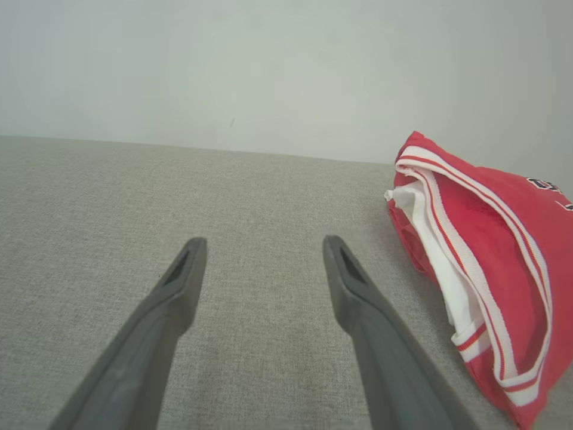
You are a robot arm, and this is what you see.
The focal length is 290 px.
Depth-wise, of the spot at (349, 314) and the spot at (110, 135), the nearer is the spot at (349, 314).
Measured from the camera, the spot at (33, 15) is 0.47m away.
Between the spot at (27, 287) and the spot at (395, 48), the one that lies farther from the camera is the spot at (395, 48).
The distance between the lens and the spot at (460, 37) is 0.48m.
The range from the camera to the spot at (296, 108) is 0.55m.
